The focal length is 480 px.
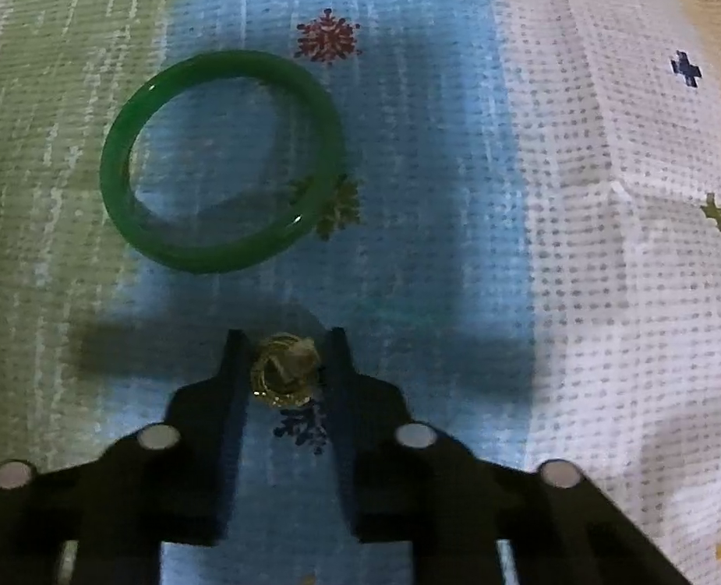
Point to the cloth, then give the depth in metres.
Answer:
(601,118), 0.140 metres

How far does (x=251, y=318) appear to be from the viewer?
126mm

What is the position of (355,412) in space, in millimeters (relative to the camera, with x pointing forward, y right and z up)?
(91, 0, -23)

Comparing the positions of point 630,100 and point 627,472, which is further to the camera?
point 630,100

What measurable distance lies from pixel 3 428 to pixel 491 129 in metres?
0.18

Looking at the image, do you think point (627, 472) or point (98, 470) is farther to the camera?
point (627, 472)

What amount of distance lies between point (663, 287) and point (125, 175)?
0.17 meters

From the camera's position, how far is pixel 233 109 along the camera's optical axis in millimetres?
138

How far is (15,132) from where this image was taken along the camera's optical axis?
0.435ft

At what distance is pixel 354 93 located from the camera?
13.9cm

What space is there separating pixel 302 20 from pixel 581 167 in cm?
10.5

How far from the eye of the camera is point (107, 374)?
12.1cm

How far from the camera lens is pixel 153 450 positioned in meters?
0.07

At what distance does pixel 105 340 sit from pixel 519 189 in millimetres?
128

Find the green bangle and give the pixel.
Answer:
[220, 159]

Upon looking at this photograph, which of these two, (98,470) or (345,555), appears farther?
(345,555)

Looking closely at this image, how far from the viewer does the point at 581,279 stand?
131mm

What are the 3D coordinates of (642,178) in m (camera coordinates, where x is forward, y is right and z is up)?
(0.137, 0.096, 0.034)

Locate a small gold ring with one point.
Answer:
(280, 371)

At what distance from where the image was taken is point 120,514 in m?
0.06
